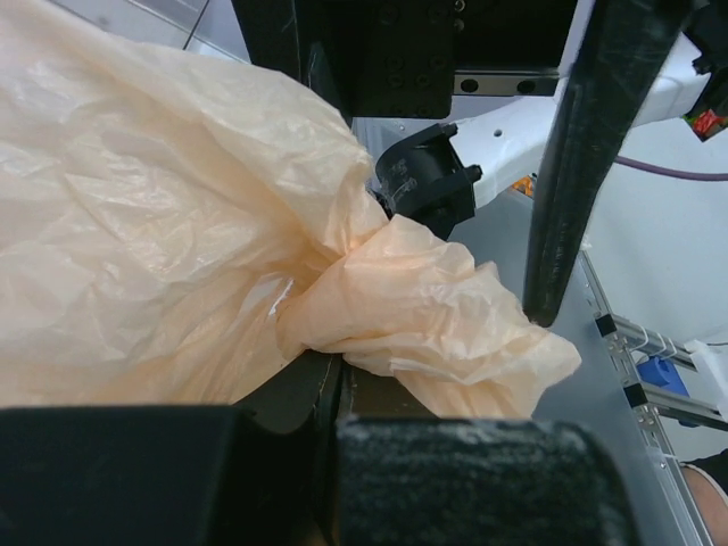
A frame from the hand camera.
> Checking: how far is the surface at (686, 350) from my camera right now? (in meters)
The camera is 0.831 m from the surface at (686, 350).
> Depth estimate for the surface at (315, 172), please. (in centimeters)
I'd say 10.7 cm.
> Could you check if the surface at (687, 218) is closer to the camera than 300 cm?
yes
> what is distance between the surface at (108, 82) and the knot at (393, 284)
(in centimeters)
Estimated: 8.8 cm.
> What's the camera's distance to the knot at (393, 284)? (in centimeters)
10.0 cm, roughly.
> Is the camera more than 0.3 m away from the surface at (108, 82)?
no
